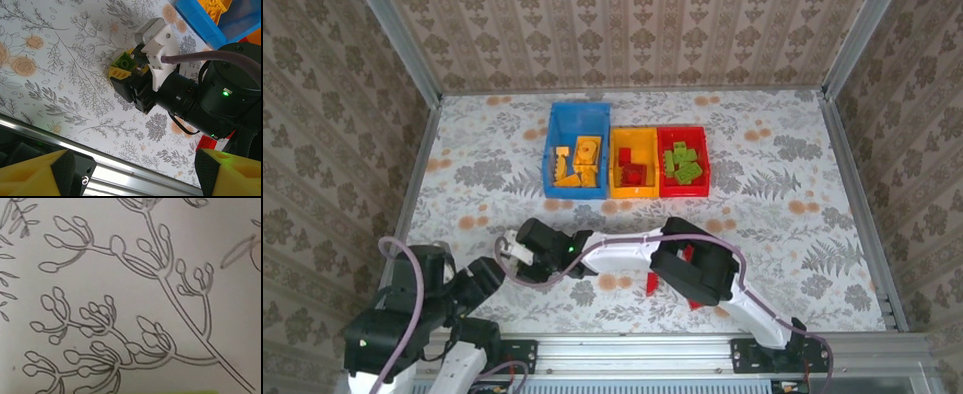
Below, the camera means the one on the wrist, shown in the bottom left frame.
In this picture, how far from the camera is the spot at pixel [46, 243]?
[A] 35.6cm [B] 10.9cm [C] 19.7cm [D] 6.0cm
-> [B]
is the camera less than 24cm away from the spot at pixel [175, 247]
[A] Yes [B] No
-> [A]
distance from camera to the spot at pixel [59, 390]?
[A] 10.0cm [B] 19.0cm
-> [A]
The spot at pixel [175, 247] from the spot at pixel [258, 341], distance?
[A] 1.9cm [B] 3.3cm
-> [B]
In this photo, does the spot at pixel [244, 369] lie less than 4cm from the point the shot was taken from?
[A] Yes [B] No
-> [B]
